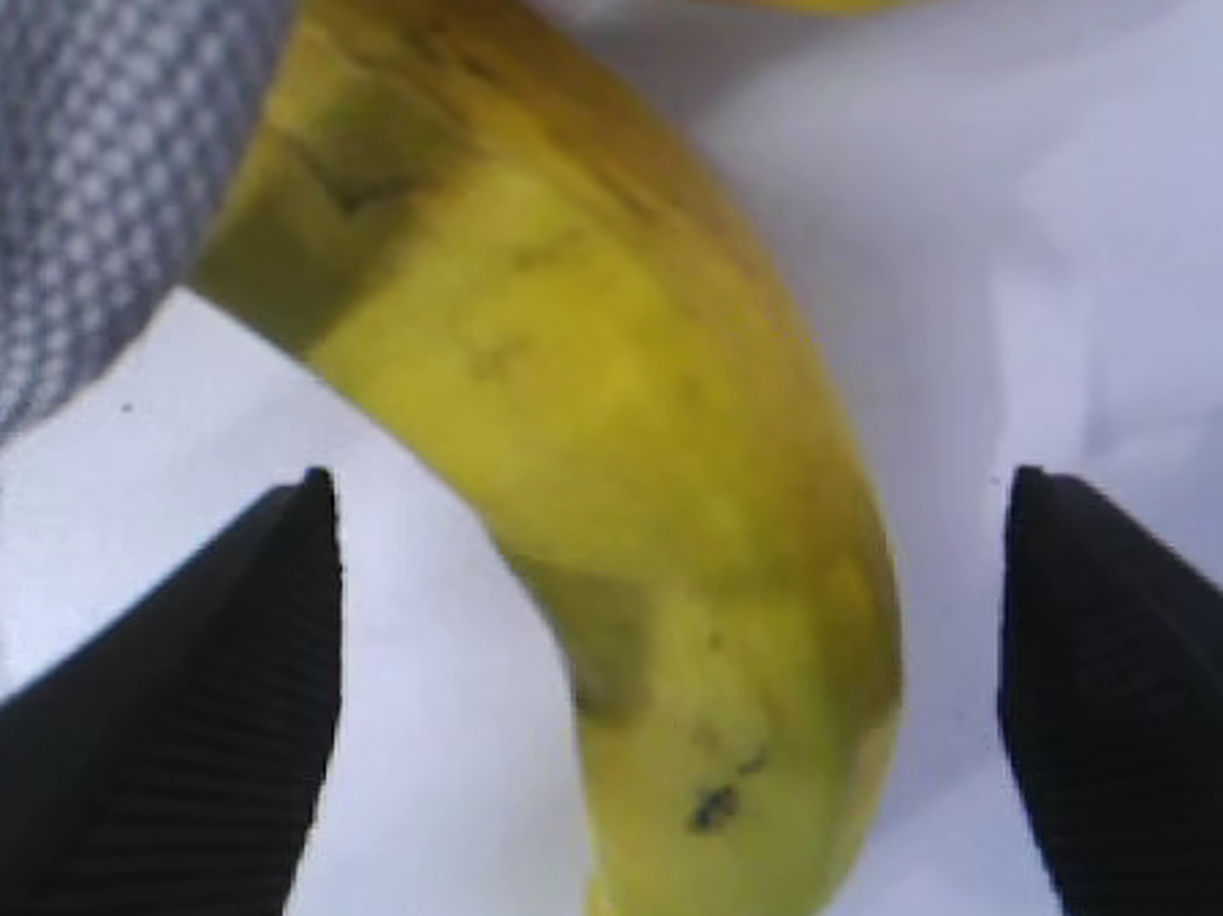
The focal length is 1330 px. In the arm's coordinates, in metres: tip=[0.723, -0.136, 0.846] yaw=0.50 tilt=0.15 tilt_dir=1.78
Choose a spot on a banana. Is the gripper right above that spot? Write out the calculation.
Banana: pixel (542, 368)
Spot straight below the gripper: (667, 567)
Offset right in the image ≈ -0.010 m
Offset up in the image ≈ 0.025 m
Image right, in the arm's axes = (cos(yaw), sin(yaw)) = (cos(0.50), sin(0.50)) = (0.878, 0.479)
Image up, in the arm's axes = (-sin(yaw), cos(yaw)) = (-0.479, 0.878)
Move = offset right × image right + offset up × image up = -0.010 × (0.878, 0.479) + 0.025 × (-0.479, 0.878) = (-0.021, 0.017) m
New position = tip + move = (0.723, -0.136) + (-0.021, 0.017) = (0.702, -0.119) m
Distance to move = √((-0.021)² + 0.017²) = 0.027 m
Lined up (within 0.02 m)? 0.027 ≥ 0.02, so no
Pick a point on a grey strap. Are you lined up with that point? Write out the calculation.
Grey strap: pixel (107, 93)
Spot straight below the gripper: (667, 567)
Offset right in the image ≈ -0.033 m
Offset up in the image ≈ 0.048 m
Image right, in the arm's axes = (cos(yaw), sin(yaw)) = (cos(0.50), sin(0.50)) = (0.878, 0.479)
Image up, in the arm's axes = (-sin(yaw), cos(yaw)) = (-0.479, 0.878)
Move = offset right × image right + offset up × image up = -0.033 × (0.878, 0.479) + 0.048 × (-0.479, 0.878) = (-0.052, 0.026) m
New position = tip + move = (0.723, -0.136) + (-0.052, 0.026) = (0.671, -0.110) m
Distance to move = √((-0.052)² + 0.026²) = 0.058 m
Lined up (within 0.02 m)? 0.058 ≥ 0.02, so no
